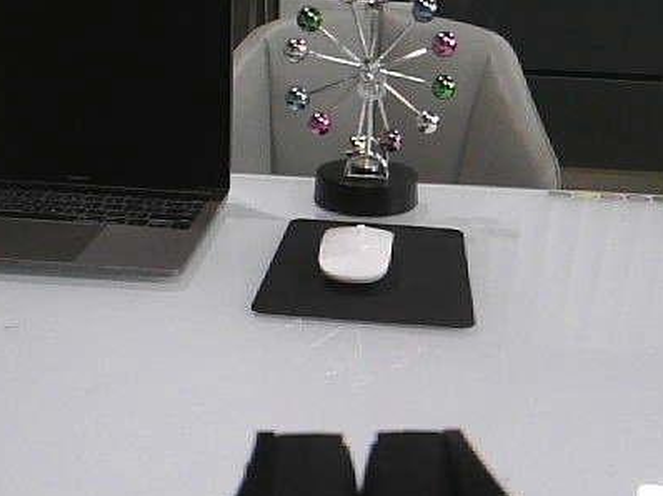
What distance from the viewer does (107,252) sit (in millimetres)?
663

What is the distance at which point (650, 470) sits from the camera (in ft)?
1.423

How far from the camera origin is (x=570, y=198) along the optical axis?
0.865 meters

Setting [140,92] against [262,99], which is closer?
[140,92]

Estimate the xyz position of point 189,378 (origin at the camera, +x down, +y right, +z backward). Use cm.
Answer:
(8.0, -8.8, -50.4)

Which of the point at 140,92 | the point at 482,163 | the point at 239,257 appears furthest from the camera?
the point at 482,163

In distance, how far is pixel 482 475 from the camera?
10.4 centimetres

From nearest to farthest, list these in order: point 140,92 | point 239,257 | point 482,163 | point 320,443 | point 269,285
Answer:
1. point 320,443
2. point 269,285
3. point 239,257
4. point 140,92
5. point 482,163

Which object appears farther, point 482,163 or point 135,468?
point 482,163

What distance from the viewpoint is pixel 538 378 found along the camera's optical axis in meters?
0.518

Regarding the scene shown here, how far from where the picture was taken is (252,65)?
1.014 meters

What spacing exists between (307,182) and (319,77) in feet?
0.680

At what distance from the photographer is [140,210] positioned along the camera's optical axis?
75.6 cm

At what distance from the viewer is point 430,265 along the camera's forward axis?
68.1 centimetres

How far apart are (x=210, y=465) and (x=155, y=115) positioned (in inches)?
18.17

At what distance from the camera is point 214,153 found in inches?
31.81

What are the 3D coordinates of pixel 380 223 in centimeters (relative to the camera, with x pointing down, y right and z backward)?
(-2.3, 4.7, -77.8)

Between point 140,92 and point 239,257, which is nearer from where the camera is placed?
point 239,257

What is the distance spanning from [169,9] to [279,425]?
0.472m

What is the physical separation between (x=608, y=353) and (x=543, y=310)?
0.070m

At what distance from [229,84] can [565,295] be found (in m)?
0.377

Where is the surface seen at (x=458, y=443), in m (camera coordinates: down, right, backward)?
(0.027, 0.018, -0.114)
